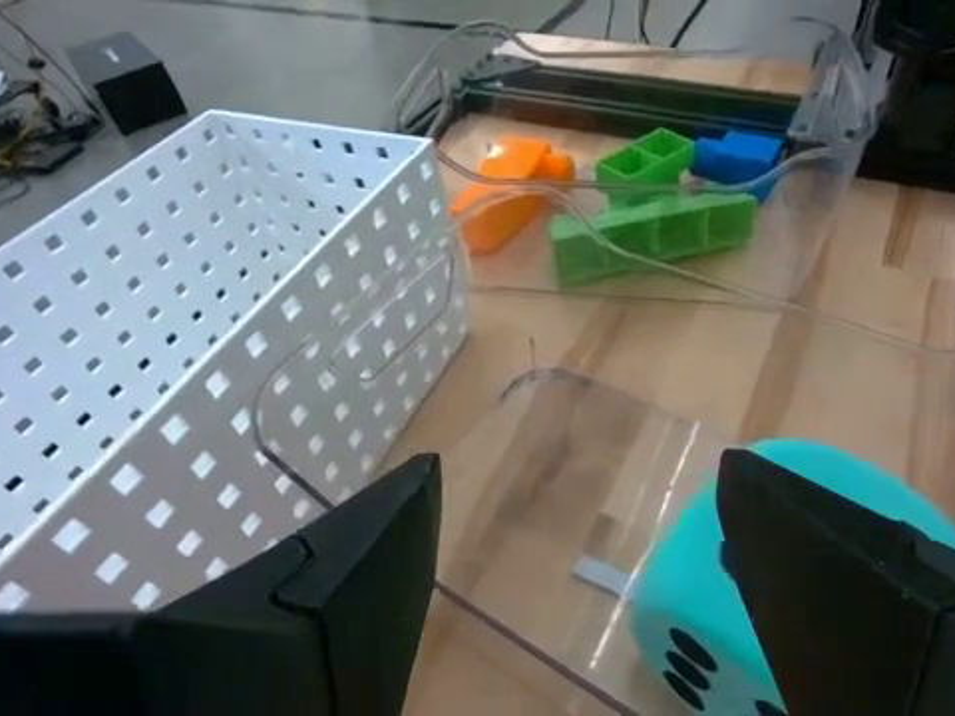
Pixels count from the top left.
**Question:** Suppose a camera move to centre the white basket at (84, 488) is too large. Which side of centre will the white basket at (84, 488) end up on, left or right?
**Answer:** right

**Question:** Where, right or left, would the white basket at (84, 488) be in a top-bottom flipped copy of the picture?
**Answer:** left

